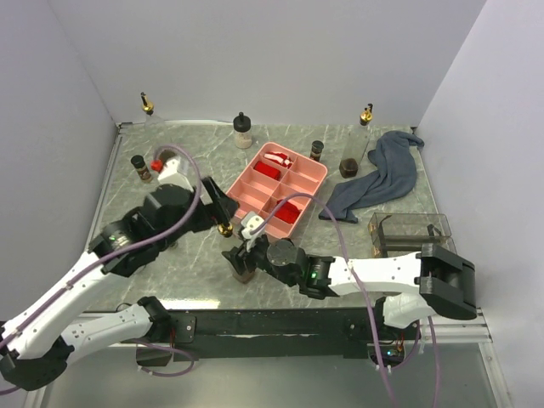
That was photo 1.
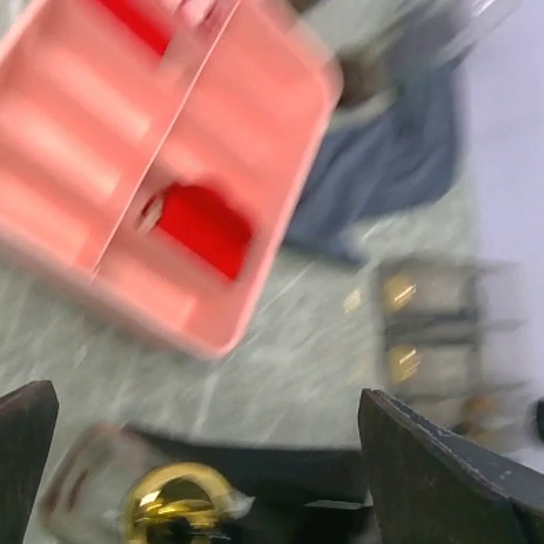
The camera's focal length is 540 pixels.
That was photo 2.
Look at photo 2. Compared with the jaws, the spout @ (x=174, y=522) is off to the left.
